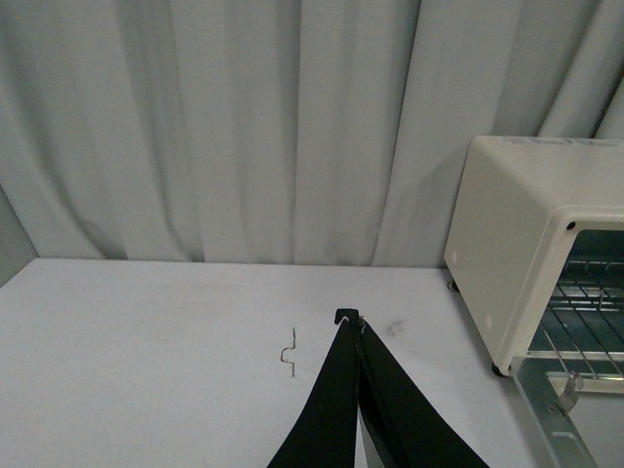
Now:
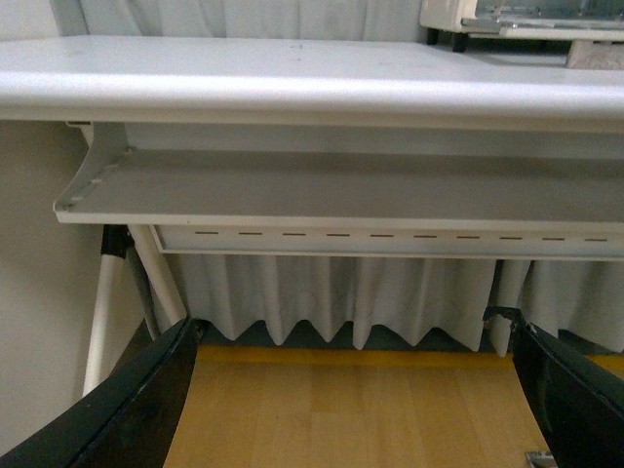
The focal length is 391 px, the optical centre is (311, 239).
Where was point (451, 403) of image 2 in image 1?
hidden
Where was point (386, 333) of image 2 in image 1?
hidden
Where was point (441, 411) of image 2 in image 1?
hidden
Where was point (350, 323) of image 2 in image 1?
hidden
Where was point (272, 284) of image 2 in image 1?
hidden
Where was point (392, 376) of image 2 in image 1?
hidden
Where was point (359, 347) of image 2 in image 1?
hidden
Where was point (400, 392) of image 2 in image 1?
hidden
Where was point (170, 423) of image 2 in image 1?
on the gripper
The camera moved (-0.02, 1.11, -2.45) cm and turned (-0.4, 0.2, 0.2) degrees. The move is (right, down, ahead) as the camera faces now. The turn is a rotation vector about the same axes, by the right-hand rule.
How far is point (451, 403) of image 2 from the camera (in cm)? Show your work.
Match in image 1: hidden, so can't triangulate
Depth by eye ~ 82.9 cm
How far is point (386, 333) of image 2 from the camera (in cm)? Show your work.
Match in image 1: hidden, so can't triangulate
Depth by eye ~ 97.1 cm
